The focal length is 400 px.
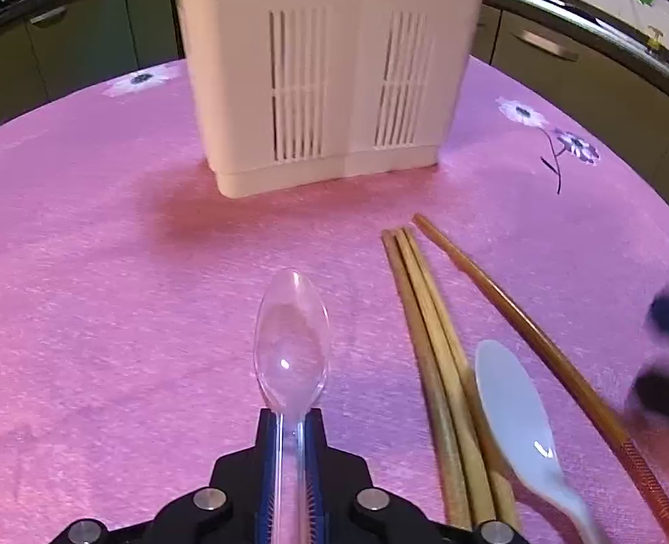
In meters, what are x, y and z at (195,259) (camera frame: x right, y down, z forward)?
(-0.061, -0.006, 0.172)

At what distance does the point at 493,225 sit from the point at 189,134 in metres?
0.195

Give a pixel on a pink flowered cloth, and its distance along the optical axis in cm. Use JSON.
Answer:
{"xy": [84, 302], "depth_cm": 15.1}

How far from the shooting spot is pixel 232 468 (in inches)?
3.38

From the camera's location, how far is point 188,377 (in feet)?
0.441

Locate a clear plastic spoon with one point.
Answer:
(292, 341)

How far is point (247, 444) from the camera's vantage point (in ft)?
0.397

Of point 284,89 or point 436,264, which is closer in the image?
point 284,89

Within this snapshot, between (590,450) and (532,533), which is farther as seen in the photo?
(590,450)

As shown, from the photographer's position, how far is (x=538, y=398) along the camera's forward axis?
135 mm

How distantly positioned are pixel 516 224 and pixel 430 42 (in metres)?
0.107

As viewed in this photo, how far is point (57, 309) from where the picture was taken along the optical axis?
14.7 centimetres

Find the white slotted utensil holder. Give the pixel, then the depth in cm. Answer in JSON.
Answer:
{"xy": [331, 49], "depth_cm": 15.4}

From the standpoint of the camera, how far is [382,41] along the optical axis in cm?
15.8

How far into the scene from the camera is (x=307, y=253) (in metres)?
0.179

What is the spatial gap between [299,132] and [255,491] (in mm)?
155

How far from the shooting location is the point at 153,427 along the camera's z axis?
0.120 meters

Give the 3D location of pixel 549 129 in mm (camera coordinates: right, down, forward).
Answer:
(194, -133, 308)

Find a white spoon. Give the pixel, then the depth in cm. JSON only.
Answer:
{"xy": [519, 419], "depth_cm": 12.3}

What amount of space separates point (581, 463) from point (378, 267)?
0.121 m

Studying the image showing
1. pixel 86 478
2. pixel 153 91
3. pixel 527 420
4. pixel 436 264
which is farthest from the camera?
pixel 153 91

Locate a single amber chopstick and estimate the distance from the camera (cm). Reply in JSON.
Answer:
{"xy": [575, 381], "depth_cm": 14.5}
